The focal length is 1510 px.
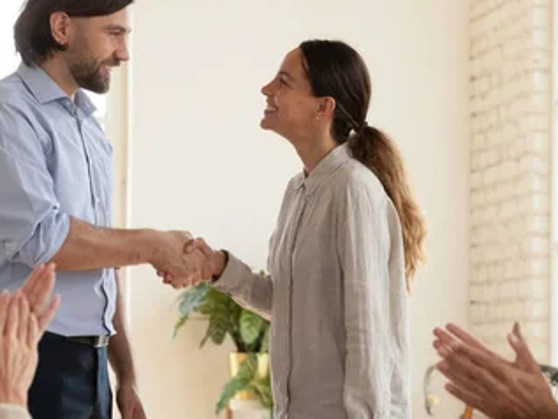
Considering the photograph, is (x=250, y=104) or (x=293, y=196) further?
(x=250, y=104)

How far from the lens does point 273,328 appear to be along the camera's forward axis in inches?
151

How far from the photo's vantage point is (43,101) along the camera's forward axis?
380 centimetres

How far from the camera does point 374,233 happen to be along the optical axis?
3680mm

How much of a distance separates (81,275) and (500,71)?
4.67 metres

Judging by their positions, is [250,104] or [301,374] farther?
[250,104]

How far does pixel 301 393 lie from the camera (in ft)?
12.1

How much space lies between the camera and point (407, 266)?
158 inches

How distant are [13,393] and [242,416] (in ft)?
17.1

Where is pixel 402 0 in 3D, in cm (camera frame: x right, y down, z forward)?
(69, -116, 842)

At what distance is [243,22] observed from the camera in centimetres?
822

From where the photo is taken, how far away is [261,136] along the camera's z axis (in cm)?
817

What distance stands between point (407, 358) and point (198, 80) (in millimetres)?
4560

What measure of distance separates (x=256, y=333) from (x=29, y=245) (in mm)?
4118

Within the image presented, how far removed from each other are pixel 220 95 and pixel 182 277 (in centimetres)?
420

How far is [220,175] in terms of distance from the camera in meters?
8.11

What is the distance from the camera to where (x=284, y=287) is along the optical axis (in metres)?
3.81

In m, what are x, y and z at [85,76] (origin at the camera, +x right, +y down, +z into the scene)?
(-0.50, -0.34, 3.88)

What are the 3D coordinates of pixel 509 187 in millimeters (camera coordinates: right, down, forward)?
(1197, -114, 7805)

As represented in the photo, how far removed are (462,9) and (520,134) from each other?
43.8 inches

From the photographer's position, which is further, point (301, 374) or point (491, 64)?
point (491, 64)
